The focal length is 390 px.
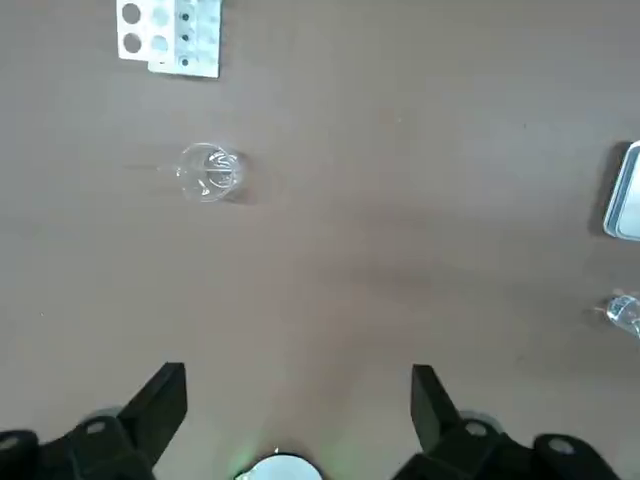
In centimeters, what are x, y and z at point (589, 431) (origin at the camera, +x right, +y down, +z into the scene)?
(50.1, 34.8, 71.9)

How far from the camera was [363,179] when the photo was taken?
60.7 centimetres

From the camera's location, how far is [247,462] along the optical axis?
0.729 meters

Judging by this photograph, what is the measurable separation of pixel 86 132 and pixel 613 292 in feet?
2.936

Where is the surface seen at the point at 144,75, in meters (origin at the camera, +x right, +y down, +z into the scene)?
(-0.262, -0.252, 0.569)

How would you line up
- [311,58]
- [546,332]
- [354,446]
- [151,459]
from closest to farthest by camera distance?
1. [151,459]
2. [311,58]
3. [546,332]
4. [354,446]

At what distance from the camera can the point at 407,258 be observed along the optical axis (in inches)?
25.09

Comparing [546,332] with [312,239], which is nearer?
[312,239]

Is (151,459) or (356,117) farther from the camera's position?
(356,117)

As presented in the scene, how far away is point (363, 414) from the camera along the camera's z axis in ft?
2.317

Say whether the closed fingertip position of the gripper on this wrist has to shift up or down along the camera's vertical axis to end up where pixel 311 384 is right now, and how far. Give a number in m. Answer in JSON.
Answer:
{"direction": "down", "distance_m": 0.197}

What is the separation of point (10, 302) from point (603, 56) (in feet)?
3.336

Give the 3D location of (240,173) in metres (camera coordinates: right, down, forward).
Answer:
(-0.126, -0.112, 0.603)

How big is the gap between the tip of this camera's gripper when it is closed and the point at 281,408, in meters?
0.602

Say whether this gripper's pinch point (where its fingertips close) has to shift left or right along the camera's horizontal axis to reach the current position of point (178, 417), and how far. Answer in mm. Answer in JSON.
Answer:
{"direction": "left", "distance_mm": 41}

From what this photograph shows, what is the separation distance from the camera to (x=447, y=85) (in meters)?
0.575

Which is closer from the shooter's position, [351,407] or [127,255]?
[127,255]

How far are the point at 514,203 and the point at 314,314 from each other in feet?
1.220

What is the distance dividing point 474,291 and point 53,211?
2.296 ft

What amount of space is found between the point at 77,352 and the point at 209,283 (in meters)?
0.273

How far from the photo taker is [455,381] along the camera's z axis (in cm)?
69.2

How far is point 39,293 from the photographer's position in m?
0.647

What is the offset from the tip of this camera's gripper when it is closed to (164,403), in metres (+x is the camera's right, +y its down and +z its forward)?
(-0.042, 0.000, -0.033)

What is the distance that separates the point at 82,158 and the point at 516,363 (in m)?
0.800

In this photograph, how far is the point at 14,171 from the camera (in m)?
0.600

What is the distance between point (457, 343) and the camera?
67.4cm

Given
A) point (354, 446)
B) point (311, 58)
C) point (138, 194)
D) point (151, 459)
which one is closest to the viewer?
point (151, 459)
